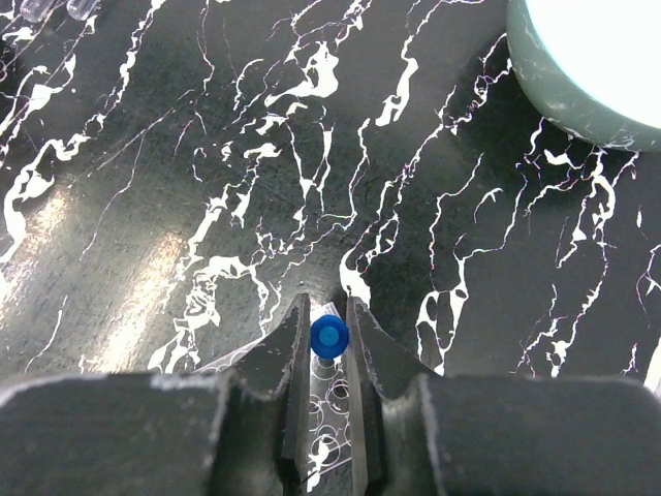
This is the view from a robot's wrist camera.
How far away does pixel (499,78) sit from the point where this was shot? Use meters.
0.263 metres
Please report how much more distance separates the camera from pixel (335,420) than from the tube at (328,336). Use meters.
0.108 metres
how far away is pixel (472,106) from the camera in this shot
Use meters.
0.261 metres
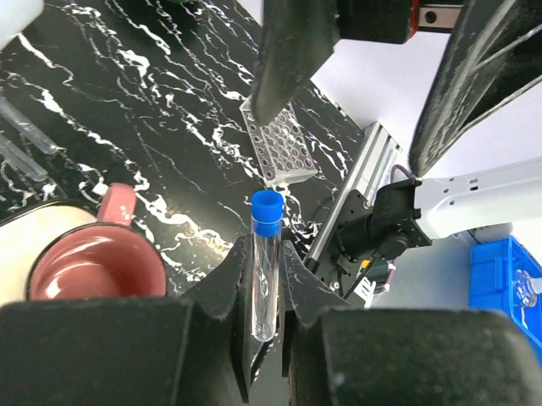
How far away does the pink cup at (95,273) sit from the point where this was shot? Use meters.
0.252 metres
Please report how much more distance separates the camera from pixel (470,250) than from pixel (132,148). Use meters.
0.366 metres
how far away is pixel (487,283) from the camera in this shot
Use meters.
0.669 metres
